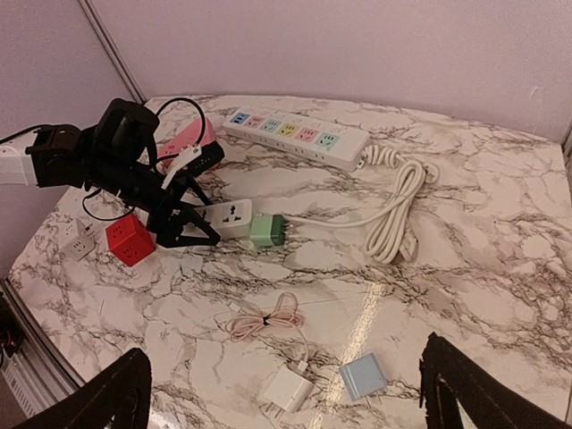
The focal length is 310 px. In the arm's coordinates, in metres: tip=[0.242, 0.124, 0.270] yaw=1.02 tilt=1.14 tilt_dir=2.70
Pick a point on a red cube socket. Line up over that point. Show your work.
Red cube socket: at (130, 241)
Going straight down, the gripper lands at: (337, 402)
Offset right in the picture: about -0.302 m
Offset up in the picture: about 0.234 m
Picture right, in the arm's axes = (cos(yaw), sin(yaw)) = (cos(1.02), sin(1.02)) = (0.523, 0.852)
Picture up, in the arm's axes = (-sin(yaw), cos(yaw)) = (-0.852, 0.523)
Move = offset right * picture right + offset up * picture up = -0.302 * (0.523, 0.852) + 0.234 * (-0.852, 0.523) = (-0.357, -0.135) m
Target = tip + move = (0.242, 0.124) + (-0.357, -0.135) = (-0.115, -0.011) m
Distance to move = sqrt((-0.357)^2 + (-0.135)^2) = 0.382 m
Lined up to begin with (within 0.02 m)? 0.382 >= 0.02, so no
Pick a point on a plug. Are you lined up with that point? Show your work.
Plug: at (289, 389)
Going straight down, the gripper lands at: (337, 402)
Offset right in the picture: about -0.049 m
Offset up in the picture: about 0.017 m
Picture right, in the arm's axes = (cos(yaw), sin(yaw)) = (cos(1.02), sin(1.02)) = (0.523, 0.852)
Picture up, in the arm's axes = (-sin(yaw), cos(yaw)) = (-0.852, 0.523)
Move = offset right * picture right + offset up * picture up = -0.049 * (0.523, 0.852) + 0.017 * (-0.852, 0.523) = (-0.040, -0.033) m
Target = tip + move = (0.242, 0.124) + (-0.040, -0.033) = (0.202, 0.091) m
Distance to move = sqrt((-0.040)^2 + (-0.033)^2) = 0.052 m
Lined up (within 0.02 m)? 0.052 >= 0.02, so no
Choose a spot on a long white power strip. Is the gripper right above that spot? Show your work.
Long white power strip: at (336, 145)
Going straight down, the gripper lands at: (337, 402)
Offset right in the picture: about 0.043 m
Offset up in the picture: about 0.379 m
Picture right, in the arm's axes = (cos(yaw), sin(yaw)) = (cos(1.02), sin(1.02)) = (0.523, 0.852)
Picture up, in the arm's axes = (-sin(yaw), cos(yaw)) = (-0.852, 0.523)
Move = offset right * picture right + offset up * picture up = 0.043 * (0.523, 0.852) + 0.379 * (-0.852, 0.523) = (-0.300, 0.235) m
Target = tip + move = (0.242, 0.124) + (-0.300, 0.235) = (-0.058, 0.359) m
Distance to move = sqrt((-0.300)^2 + 0.235^2) = 0.381 m
Lined up (within 0.02 m)? 0.381 >= 0.02, so no
